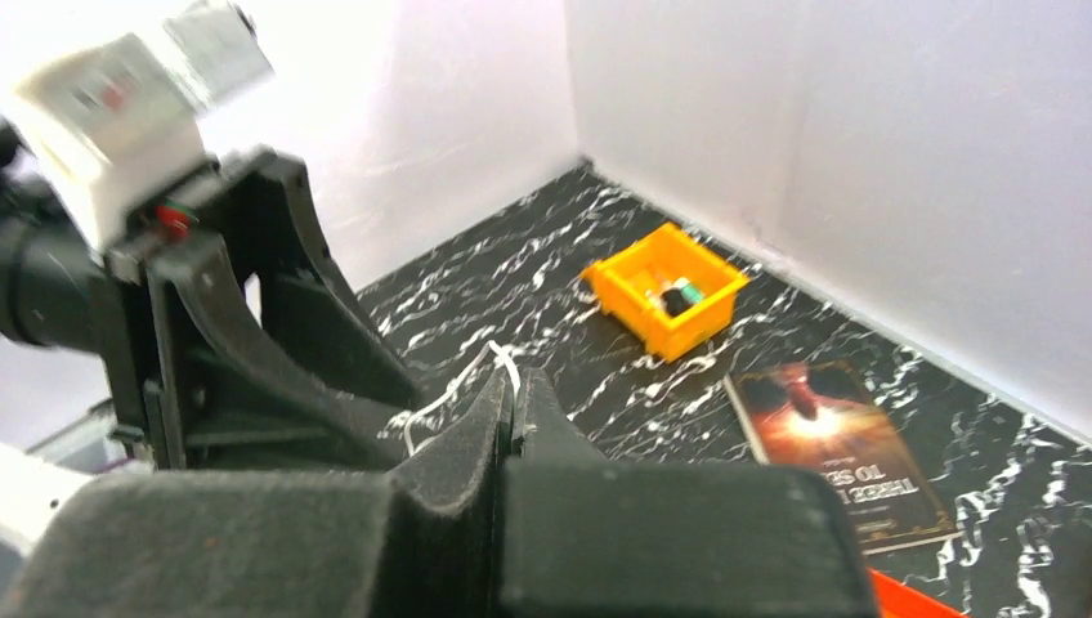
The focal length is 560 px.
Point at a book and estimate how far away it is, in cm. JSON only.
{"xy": [817, 425], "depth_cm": 57.6}
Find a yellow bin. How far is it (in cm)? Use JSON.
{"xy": [665, 256], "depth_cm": 74.9}
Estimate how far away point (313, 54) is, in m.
0.663
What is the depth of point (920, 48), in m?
0.508
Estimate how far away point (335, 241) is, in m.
0.813
